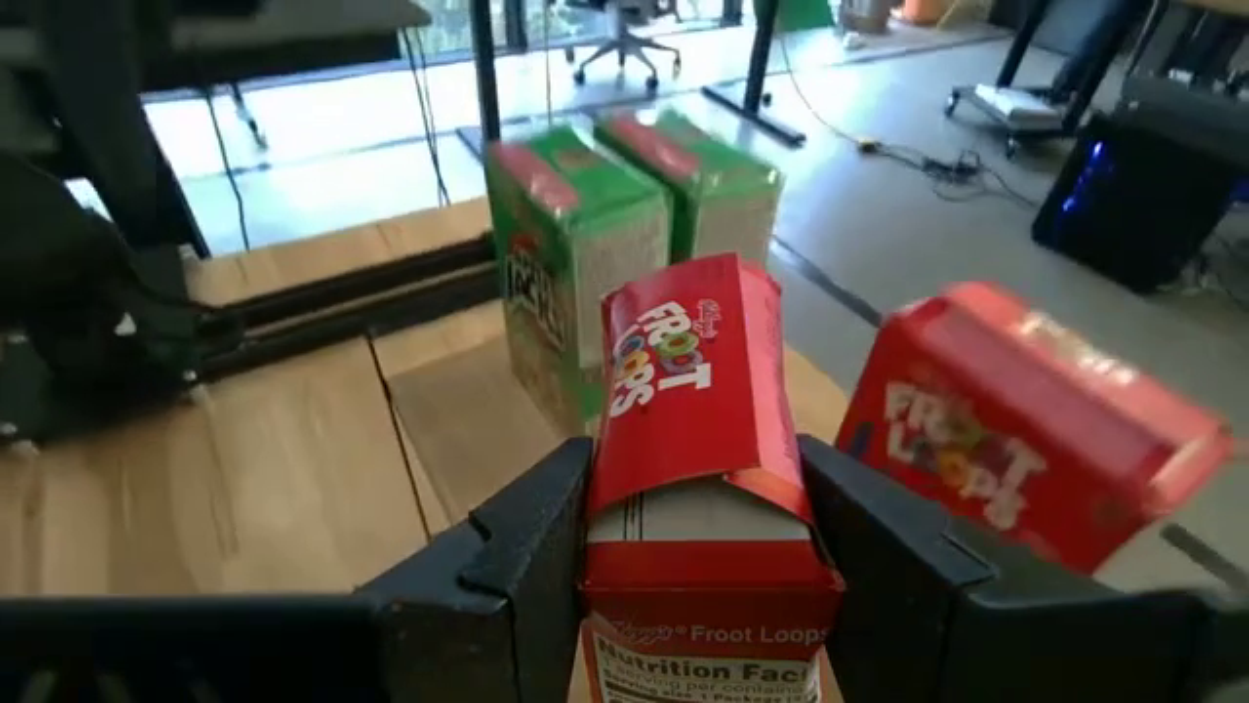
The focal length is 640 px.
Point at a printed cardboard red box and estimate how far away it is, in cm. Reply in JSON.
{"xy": [713, 586], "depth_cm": 8.1}
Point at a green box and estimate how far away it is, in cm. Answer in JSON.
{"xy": [723, 184], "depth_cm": 22.3}
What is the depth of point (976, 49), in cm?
420.9
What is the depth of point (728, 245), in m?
0.238
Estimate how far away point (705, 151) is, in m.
0.235
